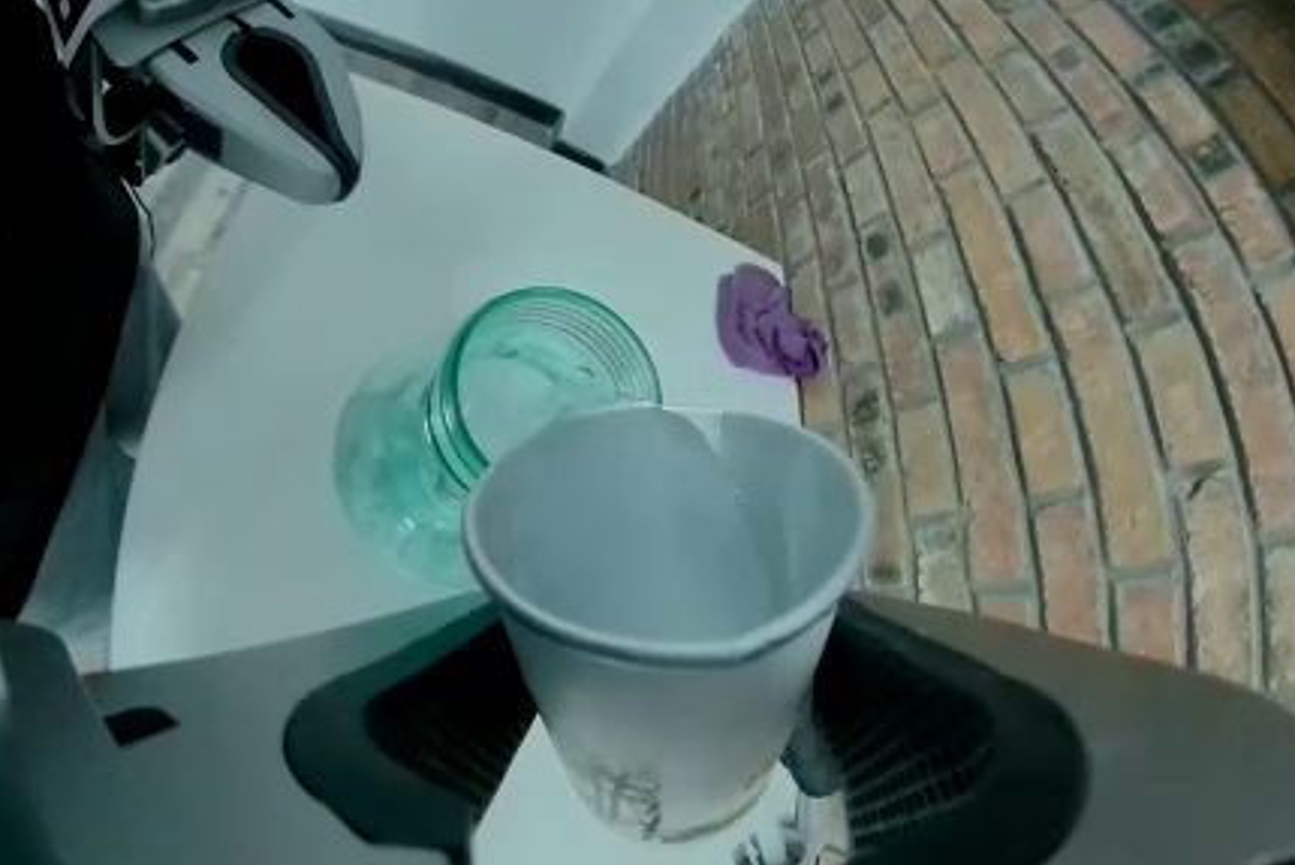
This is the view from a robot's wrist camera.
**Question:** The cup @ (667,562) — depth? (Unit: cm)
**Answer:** 10.1 cm

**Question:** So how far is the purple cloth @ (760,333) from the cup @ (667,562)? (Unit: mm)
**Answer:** 436 mm

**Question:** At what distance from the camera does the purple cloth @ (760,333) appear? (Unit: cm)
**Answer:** 51.4 cm

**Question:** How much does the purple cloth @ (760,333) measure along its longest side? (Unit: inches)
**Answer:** 6.1 in

